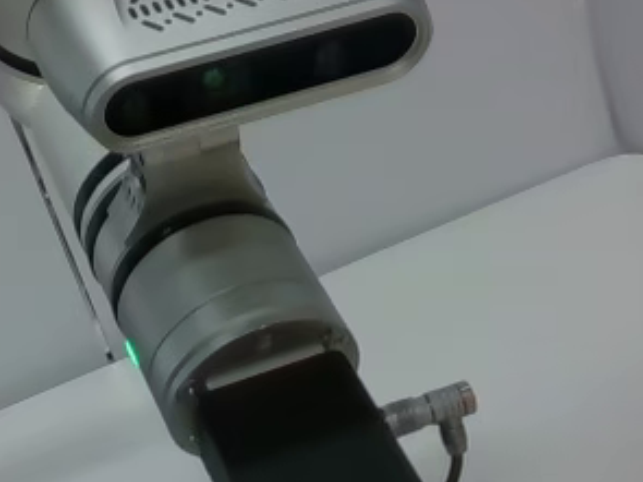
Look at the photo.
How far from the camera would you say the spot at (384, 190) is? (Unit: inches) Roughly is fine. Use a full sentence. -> From the lens, the spot at (384, 190) is about 37 in away.
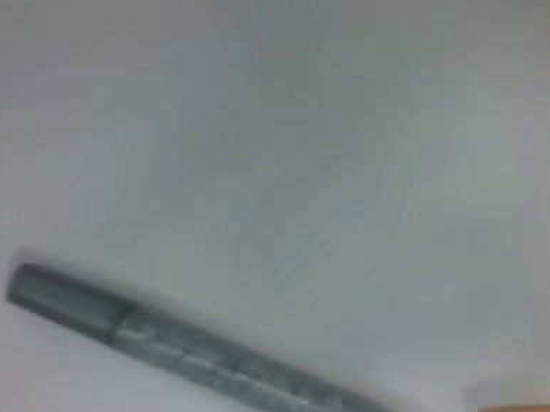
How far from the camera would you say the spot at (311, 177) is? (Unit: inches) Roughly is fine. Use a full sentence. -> From the lens, the spot at (311, 177) is about 10 in away.
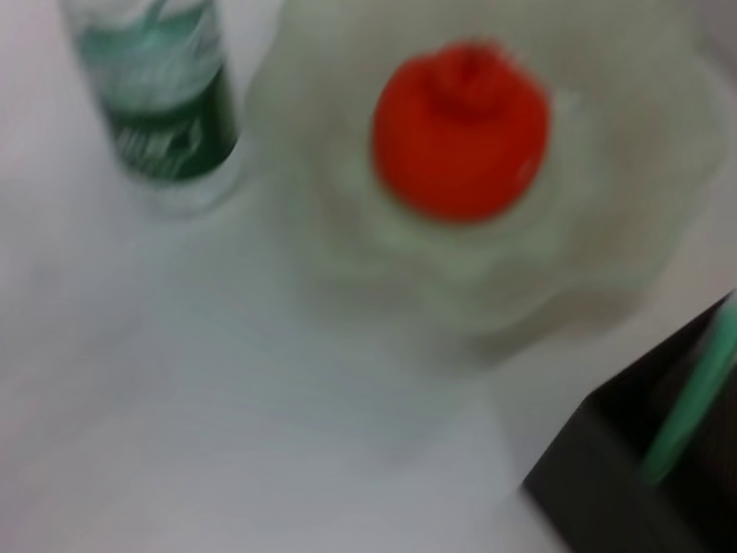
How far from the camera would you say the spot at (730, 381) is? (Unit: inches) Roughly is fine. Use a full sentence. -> From the lens, the spot at (730, 381) is about 12 in away.
